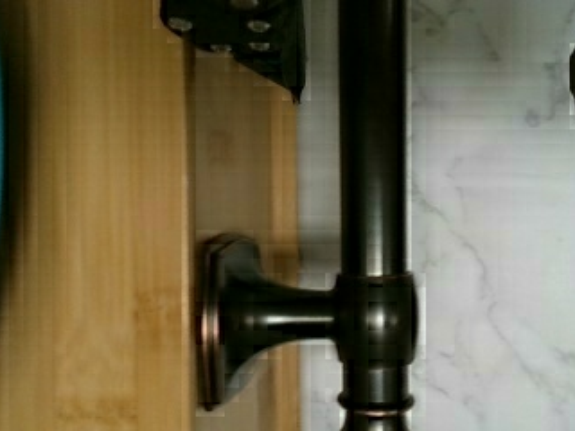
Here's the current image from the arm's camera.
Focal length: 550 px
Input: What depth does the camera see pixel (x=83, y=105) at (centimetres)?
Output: around 14.3 cm
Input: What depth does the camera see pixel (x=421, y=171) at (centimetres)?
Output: around 25.0 cm
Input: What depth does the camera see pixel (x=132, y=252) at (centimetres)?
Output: around 14.2 cm
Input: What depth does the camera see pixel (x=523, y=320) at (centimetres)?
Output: around 24.2 cm
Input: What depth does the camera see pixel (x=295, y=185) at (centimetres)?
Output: around 25.4 cm
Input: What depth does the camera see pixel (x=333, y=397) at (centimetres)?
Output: around 26.5 cm
